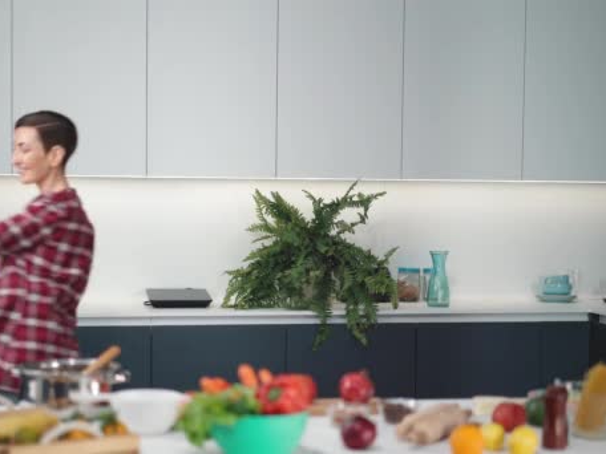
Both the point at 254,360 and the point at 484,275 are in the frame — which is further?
the point at 484,275

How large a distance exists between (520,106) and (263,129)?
1273mm

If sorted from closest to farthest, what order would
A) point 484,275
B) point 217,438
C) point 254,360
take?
point 217,438 → point 254,360 → point 484,275

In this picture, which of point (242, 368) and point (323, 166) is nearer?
point (242, 368)

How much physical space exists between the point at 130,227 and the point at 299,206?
2.74ft

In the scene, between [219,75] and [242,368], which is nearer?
[242,368]

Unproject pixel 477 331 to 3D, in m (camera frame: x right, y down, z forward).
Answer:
(0.80, 0.47, 4.80)

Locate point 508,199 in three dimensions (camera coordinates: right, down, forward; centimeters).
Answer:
(106, -14, 543)

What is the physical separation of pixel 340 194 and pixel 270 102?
0.64 metres

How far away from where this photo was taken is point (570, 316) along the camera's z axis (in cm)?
491

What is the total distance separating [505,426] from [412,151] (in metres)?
2.67

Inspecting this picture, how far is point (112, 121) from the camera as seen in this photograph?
4.66m

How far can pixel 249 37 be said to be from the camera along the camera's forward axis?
4.80 m

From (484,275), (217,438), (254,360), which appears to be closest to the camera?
(217,438)

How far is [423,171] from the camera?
499cm

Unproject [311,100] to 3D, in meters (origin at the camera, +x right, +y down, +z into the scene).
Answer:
(0.04, -0.59, 4.86)

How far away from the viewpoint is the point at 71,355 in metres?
2.90

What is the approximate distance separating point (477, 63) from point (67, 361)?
3.22 metres

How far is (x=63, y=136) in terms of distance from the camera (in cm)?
303

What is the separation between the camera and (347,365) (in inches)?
182

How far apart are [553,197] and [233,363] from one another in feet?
6.58

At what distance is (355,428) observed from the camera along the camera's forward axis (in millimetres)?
2225

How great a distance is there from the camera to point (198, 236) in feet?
16.7
